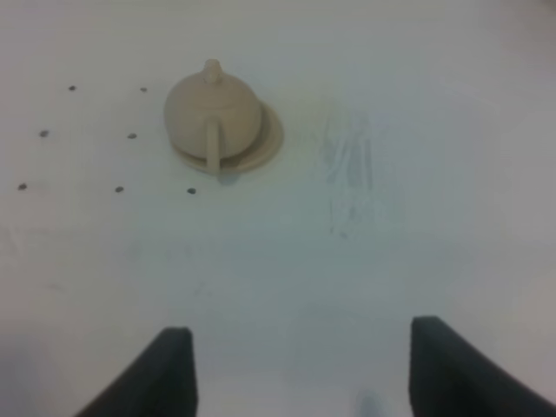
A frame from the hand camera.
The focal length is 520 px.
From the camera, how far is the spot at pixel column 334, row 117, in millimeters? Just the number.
538
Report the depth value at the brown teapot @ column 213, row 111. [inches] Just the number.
18
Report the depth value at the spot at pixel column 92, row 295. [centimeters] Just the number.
41
